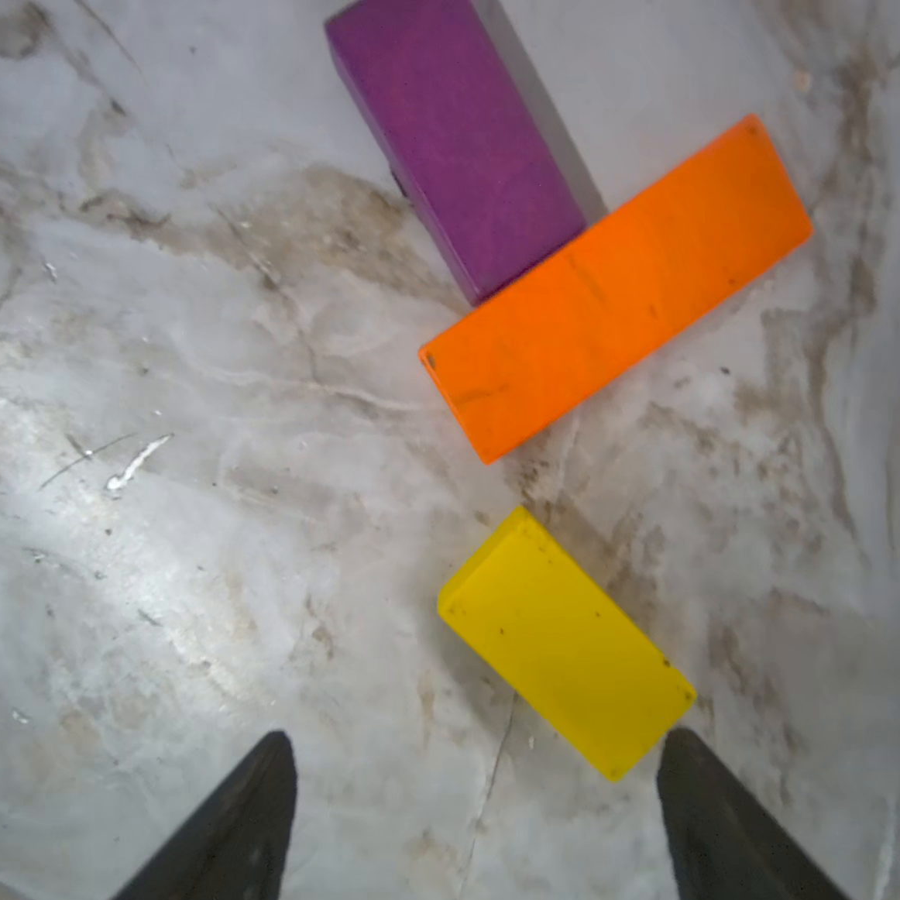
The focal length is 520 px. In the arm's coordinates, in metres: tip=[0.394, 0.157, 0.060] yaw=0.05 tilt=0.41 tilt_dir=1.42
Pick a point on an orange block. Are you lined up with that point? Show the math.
Orange block: at (592, 311)
Spot straight below the gripper: (470, 658)
Offset right in the picture ≈ 0.025 m
Offset up in the picture ≈ 0.080 m
Picture right, in the arm's axes = (cos(yaw), sin(yaw)) = (cos(0.05), sin(0.05)) = (0.999, 0.050)
Picture up, in the arm's axes = (-sin(yaw), cos(yaw)) = (-0.050, 0.999)
Move = offset right × picture right + offset up × picture up = 0.025 × (0.999, 0.050) + 0.080 × (-0.050, 0.999) = (0.021, 0.081) m
New position = tip + move = (0.394, 0.157) + (0.021, 0.081) = (0.415, 0.238) m
Distance to move = √(0.021² + 0.081²) = 0.084 m
Lined up (within 0.02 m)? 0.084 ≥ 0.02, so no
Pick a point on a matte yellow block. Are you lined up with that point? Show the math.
Matte yellow block: at (524, 605)
Spot straight below the gripper: (470, 658)
Offset right in the picture ≈ 0.012 m
Offset up in the picture ≈ 0.018 m
Picture right, in the arm's axes = (cos(yaw), sin(yaw)) = (cos(0.05), sin(0.05)) = (0.999, 0.050)
Picture up, in the arm's axes = (-sin(yaw), cos(yaw)) = (-0.050, 0.999)
Move = offset right × picture right + offset up × picture up = 0.012 × (0.999, 0.050) + 0.018 × (-0.050, 0.999) = (0.011, 0.019) m
New position = tip + move = (0.394, 0.157) + (0.011, 0.019) = (0.405, 0.176) m
Distance to move = √(0.011² + 0.019²) = 0.022 m
Lined up (within 0.02 m)? 0.022 ≥ 0.02, so no
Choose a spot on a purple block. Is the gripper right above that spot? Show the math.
Purple block: at (416, 56)
Spot straight below the gripper: (470, 658)
Offset right in the picture ≈ -0.013 m
Offset up in the picture ≈ 0.127 m
Picture right, in the arm's axes = (cos(yaw), sin(yaw)) = (cos(0.05), sin(0.05)) = (0.999, 0.050)
Picture up, in the arm's axes = (-sin(yaw), cos(yaw)) = (-0.050, 0.999)
Move = offset right × picture right + offset up × picture up = -0.013 × (0.999, 0.050) + 0.127 × (-0.050, 0.999) = (-0.019, 0.126) m
New position = tip + move = (0.394, 0.157) + (-0.019, 0.126) = (0.375, 0.283) m
Distance to move = √((-0.019)² + 0.126²) = 0.127 m
Lined up (within 0.02 m)? 0.127 ≥ 0.02, so no
